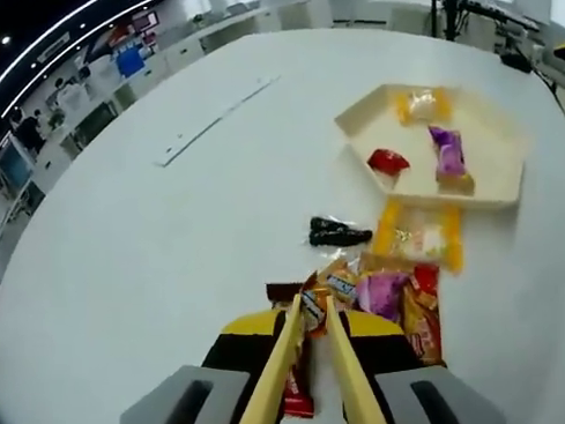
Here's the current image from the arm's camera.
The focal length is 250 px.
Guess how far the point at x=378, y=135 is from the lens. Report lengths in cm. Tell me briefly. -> Close to 25 cm.
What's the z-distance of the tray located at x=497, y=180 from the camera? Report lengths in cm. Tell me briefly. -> Roughly 17 cm from the viewpoint.
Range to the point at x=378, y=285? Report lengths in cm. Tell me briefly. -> 14 cm.
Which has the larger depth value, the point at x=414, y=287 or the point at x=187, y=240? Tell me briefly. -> Probably the point at x=187, y=240.
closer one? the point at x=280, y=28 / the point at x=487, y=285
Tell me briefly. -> The point at x=487, y=285 is in front.
